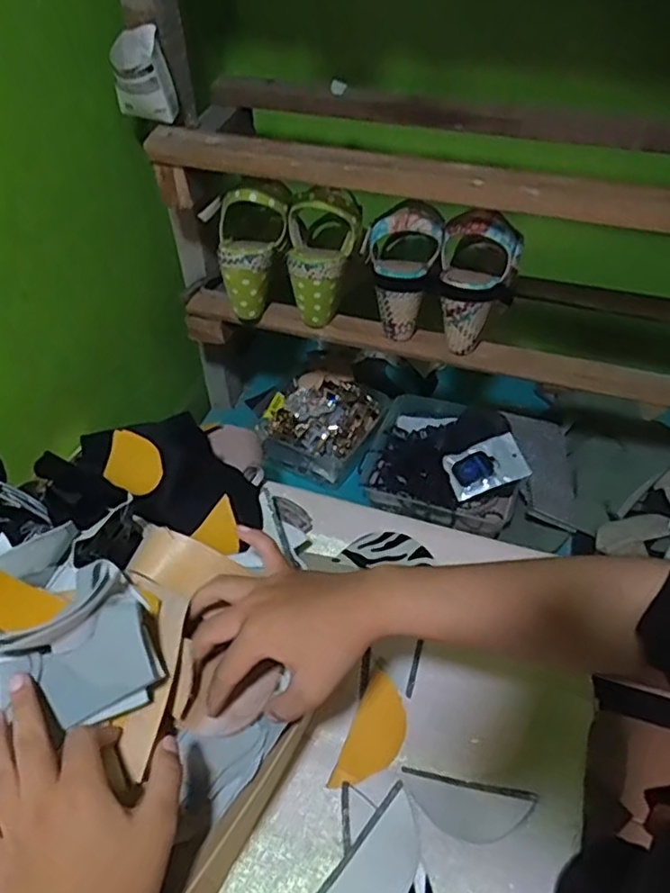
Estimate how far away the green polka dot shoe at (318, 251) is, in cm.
71.1
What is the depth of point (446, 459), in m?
0.841
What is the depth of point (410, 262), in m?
0.654
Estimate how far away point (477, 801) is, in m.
0.515
